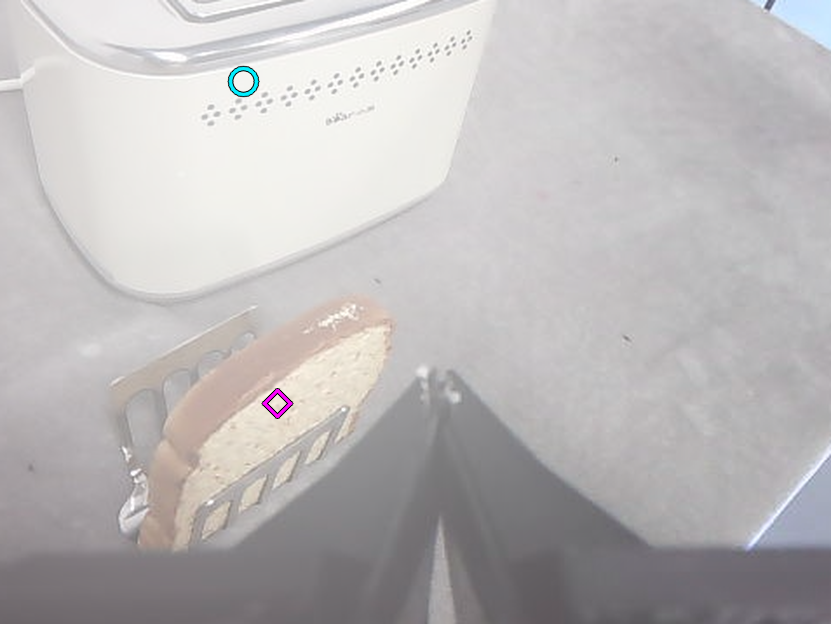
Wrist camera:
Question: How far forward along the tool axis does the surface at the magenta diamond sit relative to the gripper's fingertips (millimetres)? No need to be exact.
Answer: 137 millimeters along the approach axis.

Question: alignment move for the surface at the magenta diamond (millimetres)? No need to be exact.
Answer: Move 59 millimeters left and 88 millimeters down to align with the surface at the magenta diamond.

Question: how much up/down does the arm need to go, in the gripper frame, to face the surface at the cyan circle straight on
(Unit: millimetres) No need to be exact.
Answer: 13 millimeters up in the wrist view.

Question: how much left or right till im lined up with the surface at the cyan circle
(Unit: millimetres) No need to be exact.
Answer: That's 89 millimeters left.

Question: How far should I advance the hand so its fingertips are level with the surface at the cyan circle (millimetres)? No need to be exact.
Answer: Roughly 247 millimeters.

